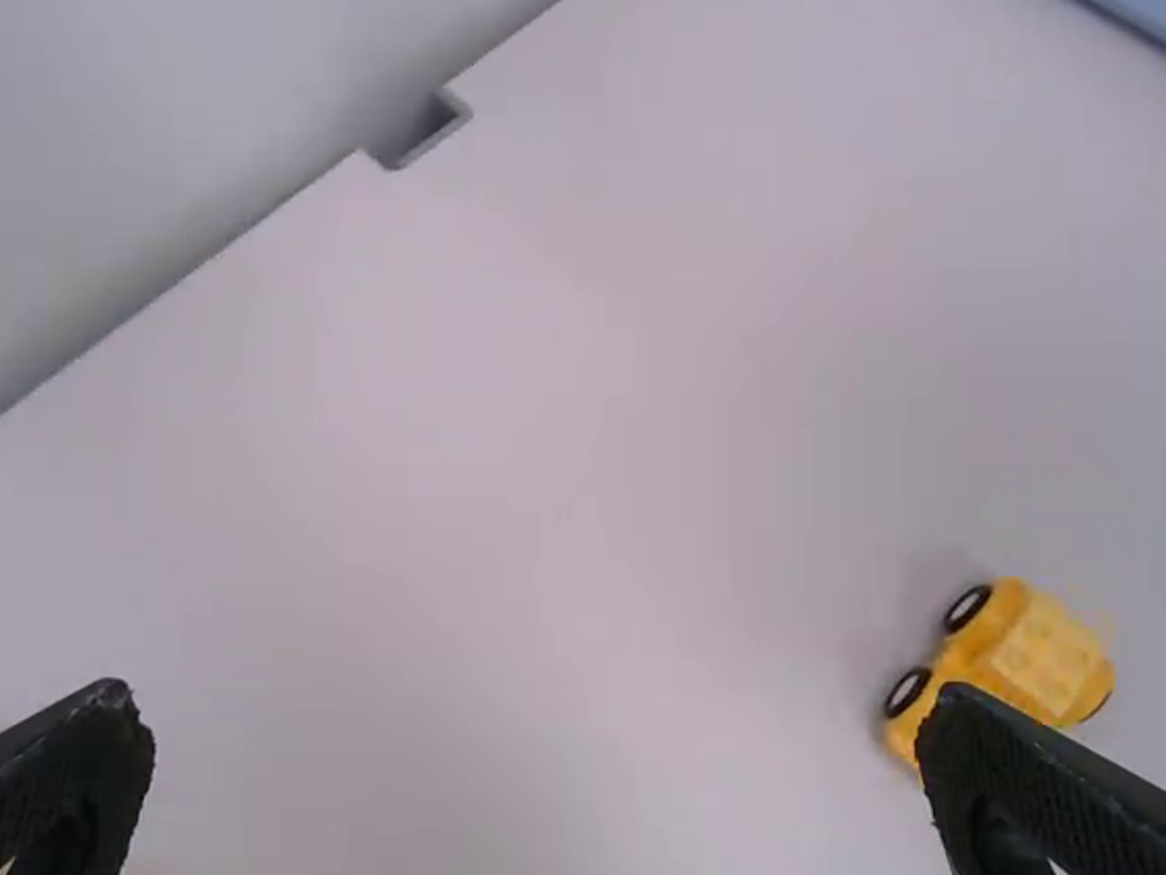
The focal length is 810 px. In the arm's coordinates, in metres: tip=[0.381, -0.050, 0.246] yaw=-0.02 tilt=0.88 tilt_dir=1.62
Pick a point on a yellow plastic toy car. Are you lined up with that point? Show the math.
Yellow plastic toy car: pixel (1012, 643)
Where the gripper would land if lowered straight down: (586, 778)
Offset right in the image ≈ 0.178 m
Offset up in the image ≈ 0.049 m
Image right, in the arm's axes = (cos(yaw), sin(yaw)) = (cos(-0.02), sin(-0.02)) = (1.000, -0.020)
Image up, in the arm's axes = (-sin(yaw), cos(yaw)) = (0.020, 1.000)
Move = offset right × image right + offset up × image up = 0.178 × (1.000, -0.020) + 0.049 × (0.020, 1.000) = (0.179, 0.045) m
New position = tip + move = (0.381, -0.050) + (0.179, 0.045) = (0.560, -0.005) m
Length of the move = √(0.179² + 0.045²) = 0.185 m
Lined up (within 0.02 m)? 0.185 ≥ 0.02, so no
